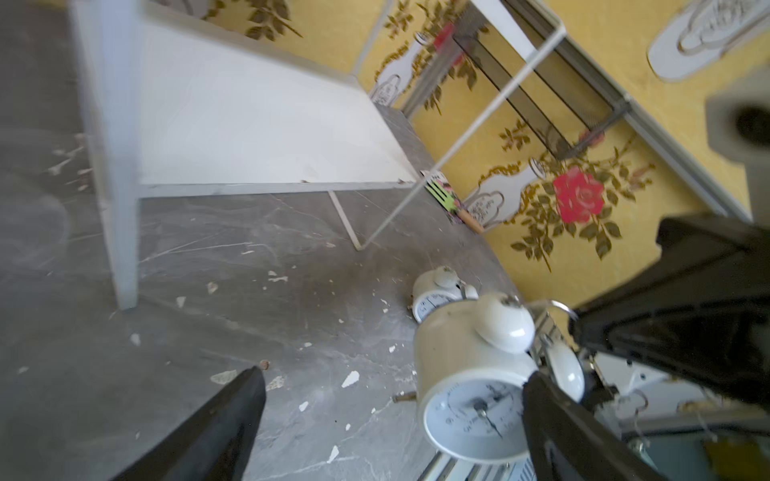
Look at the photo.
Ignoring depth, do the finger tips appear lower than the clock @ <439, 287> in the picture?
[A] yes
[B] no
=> A
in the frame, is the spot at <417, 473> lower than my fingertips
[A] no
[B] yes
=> B
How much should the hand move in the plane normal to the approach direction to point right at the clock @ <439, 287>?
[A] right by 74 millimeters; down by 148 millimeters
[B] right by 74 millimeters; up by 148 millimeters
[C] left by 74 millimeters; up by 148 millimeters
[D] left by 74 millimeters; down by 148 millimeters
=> A
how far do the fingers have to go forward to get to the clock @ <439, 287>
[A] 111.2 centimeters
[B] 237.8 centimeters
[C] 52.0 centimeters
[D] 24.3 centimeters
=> D
